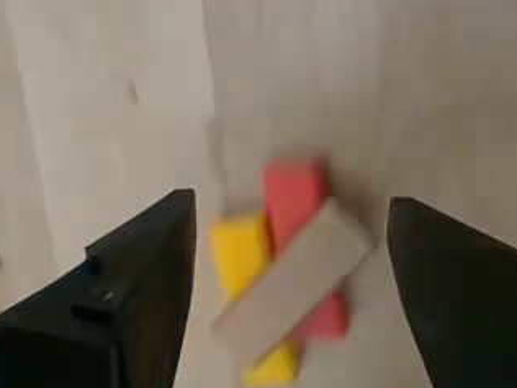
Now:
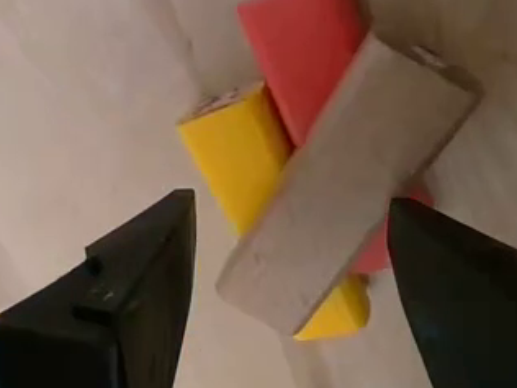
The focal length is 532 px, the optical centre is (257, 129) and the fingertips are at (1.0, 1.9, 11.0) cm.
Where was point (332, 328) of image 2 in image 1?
[275, 376]
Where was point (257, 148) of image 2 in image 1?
[254, 251]
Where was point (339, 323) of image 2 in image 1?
[280, 373]
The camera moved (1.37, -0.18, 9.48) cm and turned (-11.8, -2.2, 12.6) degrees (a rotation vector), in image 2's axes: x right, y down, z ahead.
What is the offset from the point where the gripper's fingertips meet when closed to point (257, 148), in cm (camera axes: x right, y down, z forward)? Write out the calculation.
Match in image 1: (254, 251)
Lens distortion: small
Without the rotation = (254, 251) rotated by (11.8, 2.2, -12.6) degrees = (288, 136)
Parallax in x = 288 - 257 = 31 px
Pixels from centre = 288 - 257 = 31 px
Depth = (focal length * move right - pixels from centre * move ahead) / parallax = (532 * 1.37 - 31 * 9.48) / 31 = (728.84 - 293.88) / 31 = 434.96 / 31 = 14.0 cm
Right of the camera = (x - centre x) * depth / focal length = (257 - 257) * 14.0 / 532 = 0.0 cm
Down from the camera = (y - centre y) * depth / focal length = (148 - 129) * 14.0 / 532 = 0.5 cm
Offset = (right, down, depth) - fingertips = (0.0, 0.5, 14.0) - (1.0, 1.9, 11.0) = (-1.0, -1.4, 3.0) cm
Between the fingers? no
